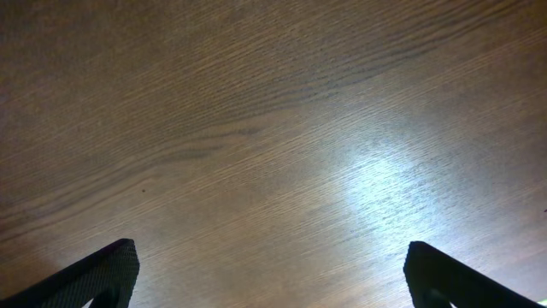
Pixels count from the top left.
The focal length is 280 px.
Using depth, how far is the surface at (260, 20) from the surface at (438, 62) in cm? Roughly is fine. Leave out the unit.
16
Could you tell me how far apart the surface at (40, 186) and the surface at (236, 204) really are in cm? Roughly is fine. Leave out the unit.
17
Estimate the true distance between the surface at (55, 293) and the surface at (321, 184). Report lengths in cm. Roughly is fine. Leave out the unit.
23
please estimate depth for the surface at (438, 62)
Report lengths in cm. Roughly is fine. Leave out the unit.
24
